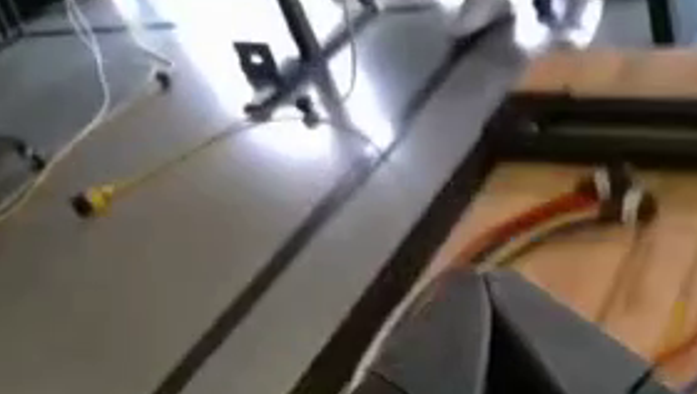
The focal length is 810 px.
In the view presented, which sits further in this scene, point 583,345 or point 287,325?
point 287,325

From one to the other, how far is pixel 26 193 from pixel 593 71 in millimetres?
2935

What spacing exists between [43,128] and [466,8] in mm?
2031

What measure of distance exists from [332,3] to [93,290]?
179.3cm

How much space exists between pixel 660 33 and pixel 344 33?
1451 millimetres

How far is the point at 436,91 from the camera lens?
2785mm

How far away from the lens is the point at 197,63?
3.840 meters

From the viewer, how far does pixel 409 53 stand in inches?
122.68

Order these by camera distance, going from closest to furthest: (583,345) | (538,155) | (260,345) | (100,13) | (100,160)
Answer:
(583,345) < (538,155) < (260,345) < (100,160) < (100,13)

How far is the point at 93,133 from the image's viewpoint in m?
3.572

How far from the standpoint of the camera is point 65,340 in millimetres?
2324

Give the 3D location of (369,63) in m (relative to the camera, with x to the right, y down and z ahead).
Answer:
(0.088, -0.528, 3.180)

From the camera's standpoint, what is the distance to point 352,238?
2.232m

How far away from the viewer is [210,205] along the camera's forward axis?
2681 mm

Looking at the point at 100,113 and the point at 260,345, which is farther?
the point at 100,113

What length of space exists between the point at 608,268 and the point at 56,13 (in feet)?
17.094

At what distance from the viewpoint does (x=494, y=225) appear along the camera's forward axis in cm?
63.2

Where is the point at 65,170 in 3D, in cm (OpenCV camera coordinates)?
(-114.2, -10.8, 333.8)

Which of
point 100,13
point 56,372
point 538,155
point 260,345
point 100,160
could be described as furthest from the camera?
point 100,13

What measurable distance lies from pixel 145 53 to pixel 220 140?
53.76 inches

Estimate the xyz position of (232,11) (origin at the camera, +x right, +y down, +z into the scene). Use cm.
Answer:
(-60.0, -97.3, 424.2)

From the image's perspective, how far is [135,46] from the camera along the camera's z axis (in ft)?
14.309

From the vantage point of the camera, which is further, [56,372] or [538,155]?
[56,372]
